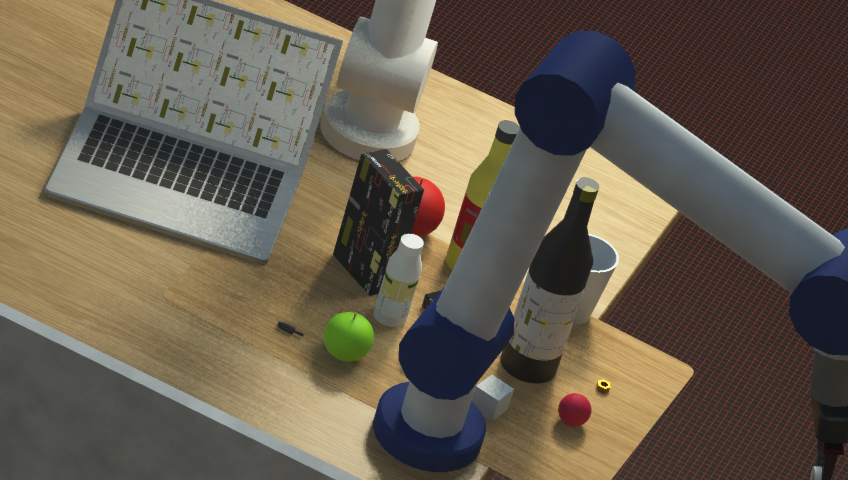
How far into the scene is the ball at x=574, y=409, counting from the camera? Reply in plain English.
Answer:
The depth is 478 cm.
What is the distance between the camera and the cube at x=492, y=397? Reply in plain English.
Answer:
476 cm, roughly.
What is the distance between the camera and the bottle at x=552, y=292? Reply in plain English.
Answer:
That's 477 cm.
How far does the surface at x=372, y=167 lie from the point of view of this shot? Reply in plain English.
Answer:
485 cm from the camera.
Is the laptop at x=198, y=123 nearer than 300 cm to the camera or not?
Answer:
no
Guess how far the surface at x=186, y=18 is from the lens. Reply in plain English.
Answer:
It's about 505 cm away.
